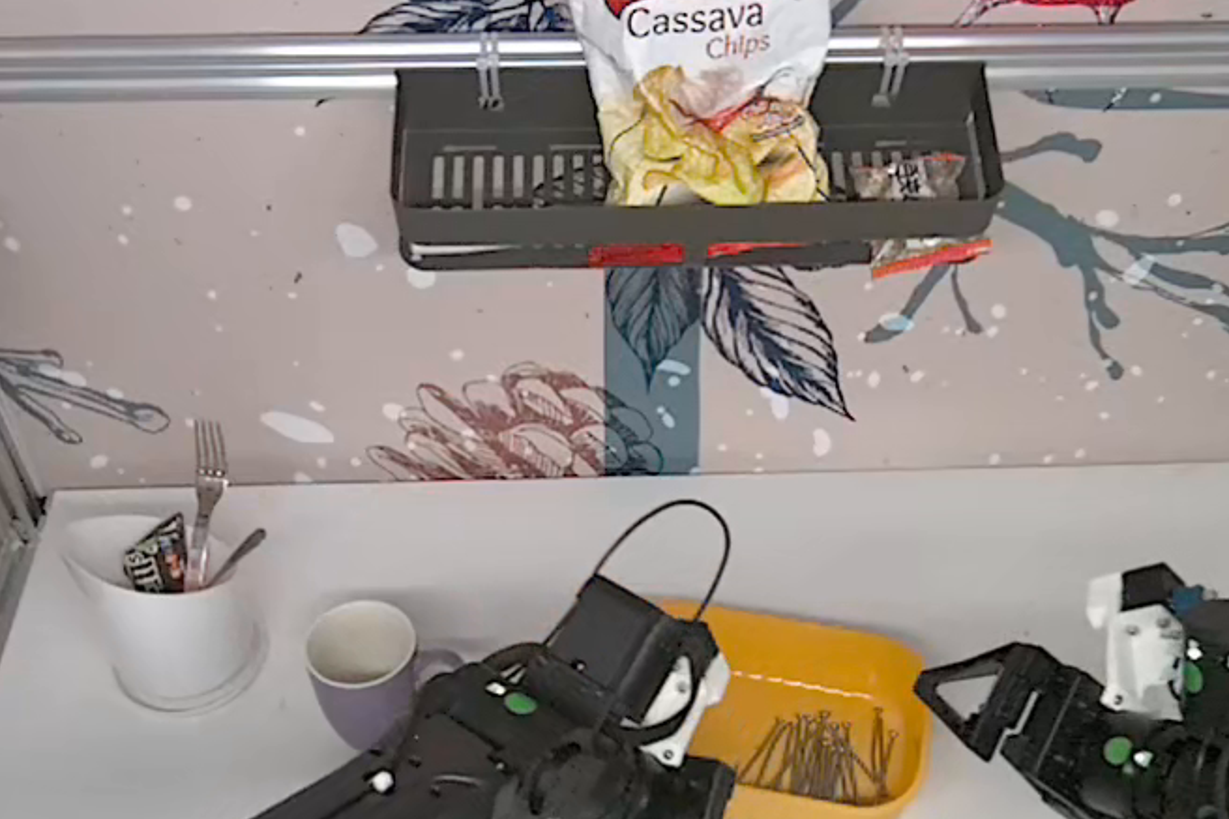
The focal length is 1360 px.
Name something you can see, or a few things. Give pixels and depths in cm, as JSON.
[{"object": "white utensil holder cup", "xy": [173, 643], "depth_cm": 101.9}, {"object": "metal fork", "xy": [205, 441], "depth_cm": 107.3}, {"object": "red Chuba chips bag", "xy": [714, 90], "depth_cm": 86.9}]
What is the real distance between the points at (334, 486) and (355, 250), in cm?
24.8
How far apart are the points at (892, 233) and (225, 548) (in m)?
0.553
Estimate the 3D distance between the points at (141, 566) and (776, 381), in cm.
56.7
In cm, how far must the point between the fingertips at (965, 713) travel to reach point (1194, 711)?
18.4
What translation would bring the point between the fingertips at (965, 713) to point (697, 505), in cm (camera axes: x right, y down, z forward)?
-17.1, -12.1, -9.4
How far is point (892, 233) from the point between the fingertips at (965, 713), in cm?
32.3
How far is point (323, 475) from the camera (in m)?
1.276
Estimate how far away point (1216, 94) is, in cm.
101.8
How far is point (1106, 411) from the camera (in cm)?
124.8
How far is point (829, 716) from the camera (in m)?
1.075
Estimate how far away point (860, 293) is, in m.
1.158
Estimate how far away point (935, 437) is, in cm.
124.3
